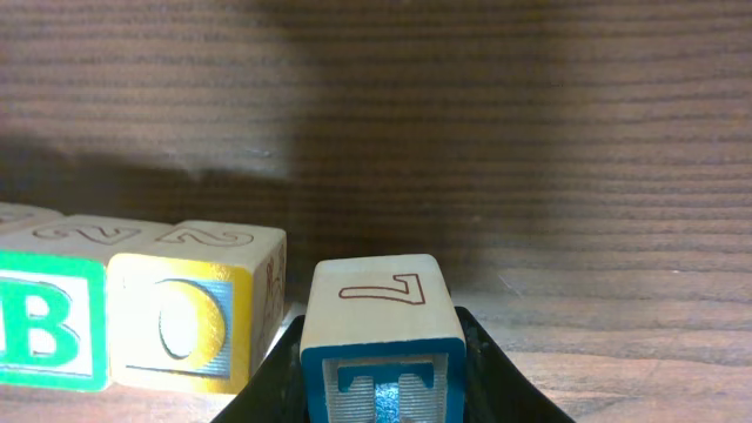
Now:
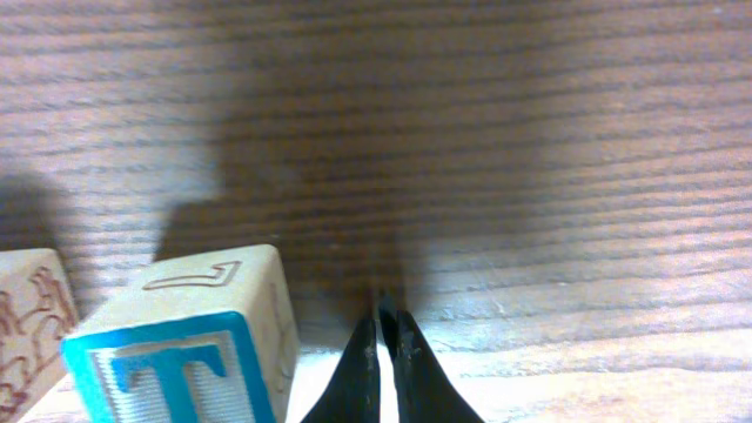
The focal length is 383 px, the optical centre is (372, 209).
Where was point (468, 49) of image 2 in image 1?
[610, 57]
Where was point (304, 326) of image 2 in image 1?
hidden
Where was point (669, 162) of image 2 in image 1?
out of view
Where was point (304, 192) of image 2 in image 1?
[458, 168]
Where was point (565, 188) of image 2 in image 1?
[685, 183]
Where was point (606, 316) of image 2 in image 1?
[716, 308]
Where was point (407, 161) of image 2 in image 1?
[548, 149]
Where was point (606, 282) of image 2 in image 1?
[718, 274]
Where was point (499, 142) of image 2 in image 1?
[630, 138]
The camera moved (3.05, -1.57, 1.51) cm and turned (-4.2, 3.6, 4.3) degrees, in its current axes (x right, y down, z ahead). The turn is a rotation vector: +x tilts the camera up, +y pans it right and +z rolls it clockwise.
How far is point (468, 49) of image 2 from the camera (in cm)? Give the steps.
Match in image 1: (610, 57)
Lens distortion: small
With the camera's turn undone = (610, 57) rotated by (4.2, -3.6, -4.3) degrees = (572, 13)
Shift in x = 572 − 468 = 104 px
Pixels from centre = 572 − 372 = 200 px
Depth = (focal length × move right − pixels from centre × move ahead) ÷ shift = (383 × 3.05 − 200 × 1.51) ÷ 104 = (1168.15 − 302) ÷ 104 = 866.15 ÷ 104 = 8.3 cm
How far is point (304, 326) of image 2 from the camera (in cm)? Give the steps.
Match in image 1: hidden, so can't triangulate
Depth by eye ≈ 9.5 cm
